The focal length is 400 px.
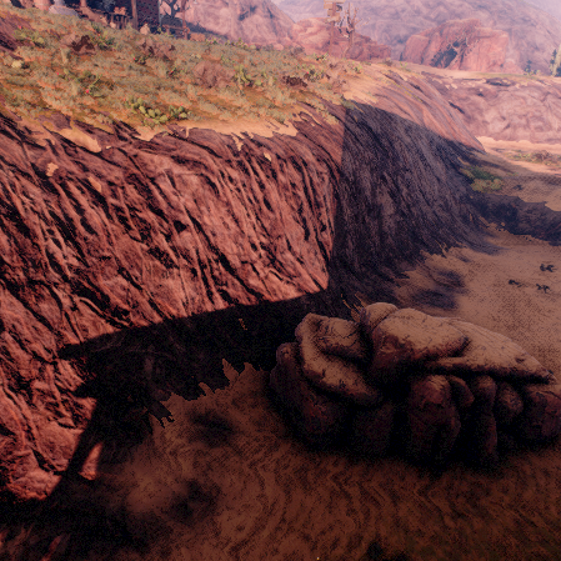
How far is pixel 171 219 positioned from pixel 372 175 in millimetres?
7937

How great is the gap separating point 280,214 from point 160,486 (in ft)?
22.0

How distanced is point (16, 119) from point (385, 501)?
32.7ft

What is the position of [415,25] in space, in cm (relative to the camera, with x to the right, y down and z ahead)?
(2068, -3899, 6295)

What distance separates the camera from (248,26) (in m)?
41.4

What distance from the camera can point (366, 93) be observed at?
17932 millimetres

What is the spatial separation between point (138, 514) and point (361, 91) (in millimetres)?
17819

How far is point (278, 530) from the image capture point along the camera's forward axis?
226 inches

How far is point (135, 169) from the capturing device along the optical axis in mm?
8633

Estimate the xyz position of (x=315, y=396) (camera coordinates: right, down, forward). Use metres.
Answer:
(0.60, 2.01, 6.82)

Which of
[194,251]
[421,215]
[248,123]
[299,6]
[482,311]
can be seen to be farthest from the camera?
[299,6]

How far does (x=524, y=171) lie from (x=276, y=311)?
66.0ft

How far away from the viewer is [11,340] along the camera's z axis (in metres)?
6.38

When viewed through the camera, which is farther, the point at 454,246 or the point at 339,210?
the point at 454,246

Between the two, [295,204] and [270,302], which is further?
[295,204]

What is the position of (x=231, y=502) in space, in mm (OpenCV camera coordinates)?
(-756, 3445, 6056)

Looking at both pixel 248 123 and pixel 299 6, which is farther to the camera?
pixel 299 6

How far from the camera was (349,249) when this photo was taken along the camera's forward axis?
40.7 feet

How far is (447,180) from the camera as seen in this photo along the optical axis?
19135mm

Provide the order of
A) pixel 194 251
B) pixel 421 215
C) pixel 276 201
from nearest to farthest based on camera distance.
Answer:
pixel 194 251 < pixel 276 201 < pixel 421 215

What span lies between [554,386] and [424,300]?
538 centimetres

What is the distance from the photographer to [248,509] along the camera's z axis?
6.00 m

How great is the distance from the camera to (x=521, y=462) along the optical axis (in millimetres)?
7088
